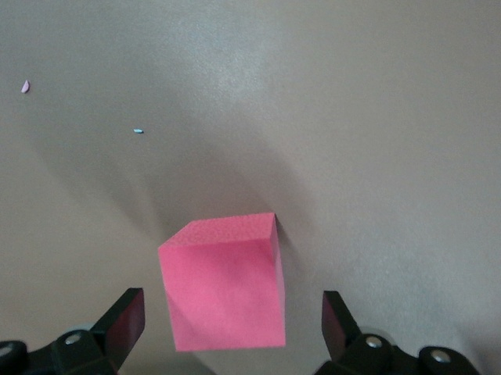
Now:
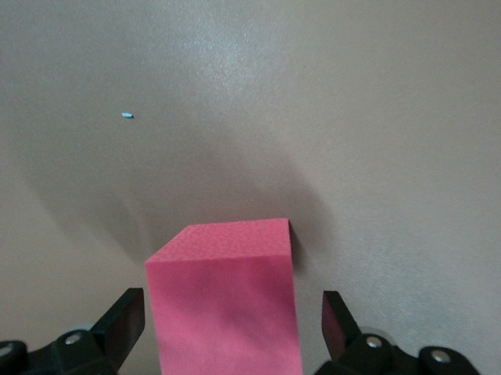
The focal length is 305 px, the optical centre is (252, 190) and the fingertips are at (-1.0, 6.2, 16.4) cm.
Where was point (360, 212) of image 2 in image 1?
[345, 208]
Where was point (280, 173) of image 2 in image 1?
[269, 173]
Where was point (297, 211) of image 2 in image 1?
[284, 207]
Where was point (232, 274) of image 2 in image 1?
[225, 257]
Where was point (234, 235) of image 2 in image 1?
[228, 226]
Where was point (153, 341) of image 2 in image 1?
[165, 322]
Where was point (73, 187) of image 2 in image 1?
[95, 192]
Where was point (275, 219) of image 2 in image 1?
[263, 213]
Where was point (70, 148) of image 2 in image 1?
[91, 159]
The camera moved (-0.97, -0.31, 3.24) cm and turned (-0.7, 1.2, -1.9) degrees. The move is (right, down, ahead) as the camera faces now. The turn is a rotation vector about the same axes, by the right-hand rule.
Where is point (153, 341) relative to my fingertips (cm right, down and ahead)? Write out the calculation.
In image 1: (165, 322)
Lens distortion: small
Corrected for the turn = (165, 322) rotated by (0.7, -1.2, 1.9) degrees = (154, 315)
Shift in y = 315 - 341 = -26 px
Pixels from centre = 315 - 190 = 125 px
Depth = (focal length * move down - pixels from centre * move ahead) / shift = (305 * (-0.31) - 125 * 3.24) / (-26) = (-94.55 - 405) / (-26) = -499.55 / (-26) = 19.2 cm
Right of the camera ≈ -6.4 cm
Down from the camera ≈ 9.6 cm
From the fingertips = (right, down, depth) - fingertips = (-6.4, 9.6, 19.2) - (-1.0, 6.2, 16.4) = (-5.4, 3.4, 2.8) cm
If I closed now, would that point be between the fingertips? no
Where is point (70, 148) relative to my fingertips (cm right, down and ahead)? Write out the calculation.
In image 1: (91, 159)
Lens distortion: small
Corrected for the turn = (91, 159) rotated by (0.7, -1.2, 1.9) degrees = (84, 149)
Shift in x = 84 - 70 = 14 px
Pixels from centre = 84 - 252 = -168 px
Depth = (focal length * move right - pixels from centre * move ahead) / shift = (305 * (-0.97) - (-168) * 3.24) / 14 = (-295.85 - (-544.32)) / 14 = 248.47 / 14 = 17.7 cm
Right of the camera ≈ -10.7 cm
Down from the camera ≈ -2.5 cm
From the fingertips = (right, down, depth) - fingertips = (-10.7, -2.5, 17.7) - (-1.0, 6.2, 16.4) = (-9.7, -8.7, 1.3) cm
If I closed now, would that point be between the fingertips? no
